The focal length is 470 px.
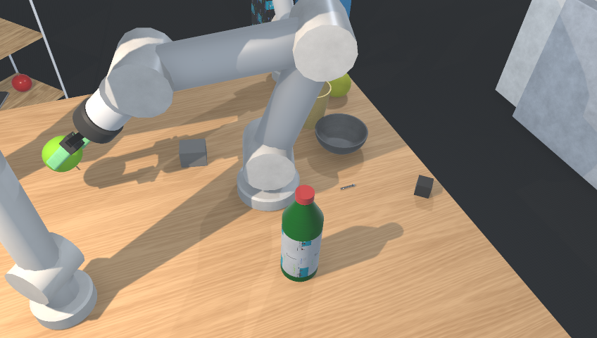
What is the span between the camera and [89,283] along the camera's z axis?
770 mm

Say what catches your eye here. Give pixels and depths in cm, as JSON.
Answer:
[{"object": "cube", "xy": [424, 186], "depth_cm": 96.7}, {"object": "block", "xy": [193, 153], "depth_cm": 99.3}, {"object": "bottle", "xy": [301, 236], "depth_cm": 73.6}, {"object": "bowl", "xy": [341, 133], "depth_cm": 111.2}]

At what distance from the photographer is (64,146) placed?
78.5 centimetres

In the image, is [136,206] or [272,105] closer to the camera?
[272,105]

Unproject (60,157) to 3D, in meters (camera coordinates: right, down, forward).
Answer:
(-0.414, -0.020, 0.815)

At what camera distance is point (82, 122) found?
0.773m

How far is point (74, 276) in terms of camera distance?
748mm

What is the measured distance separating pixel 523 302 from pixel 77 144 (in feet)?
2.663

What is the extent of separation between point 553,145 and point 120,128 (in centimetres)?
190.9

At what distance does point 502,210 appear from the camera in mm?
1826

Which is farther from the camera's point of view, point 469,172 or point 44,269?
point 469,172

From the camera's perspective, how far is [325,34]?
68.5 centimetres

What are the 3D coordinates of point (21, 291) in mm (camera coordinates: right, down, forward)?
(-412, 183, 696)

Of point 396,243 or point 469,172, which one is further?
point 469,172

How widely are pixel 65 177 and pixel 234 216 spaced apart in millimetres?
374

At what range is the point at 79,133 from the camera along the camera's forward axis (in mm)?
789

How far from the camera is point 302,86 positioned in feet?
2.511

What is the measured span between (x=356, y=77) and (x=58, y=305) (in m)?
1.963
